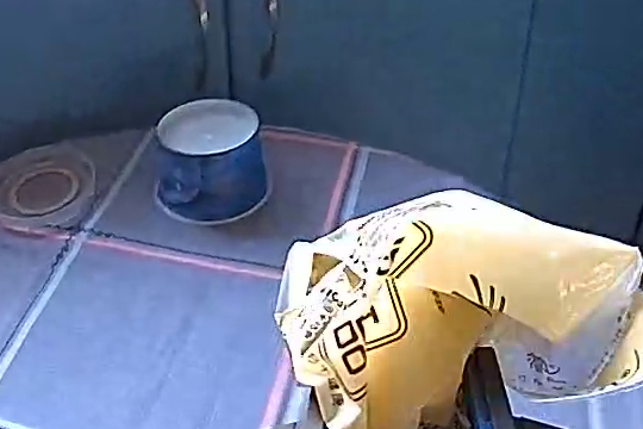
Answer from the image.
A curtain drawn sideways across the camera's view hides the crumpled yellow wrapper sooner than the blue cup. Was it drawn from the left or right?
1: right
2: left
1: right
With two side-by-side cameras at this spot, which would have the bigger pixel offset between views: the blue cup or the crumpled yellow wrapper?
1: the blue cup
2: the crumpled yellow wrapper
2: the crumpled yellow wrapper
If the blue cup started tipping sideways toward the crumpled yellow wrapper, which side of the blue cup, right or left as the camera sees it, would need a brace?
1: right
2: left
1: right
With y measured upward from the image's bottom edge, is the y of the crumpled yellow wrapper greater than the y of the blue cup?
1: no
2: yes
1: no
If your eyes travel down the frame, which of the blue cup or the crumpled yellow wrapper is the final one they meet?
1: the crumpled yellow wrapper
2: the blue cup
1: the crumpled yellow wrapper
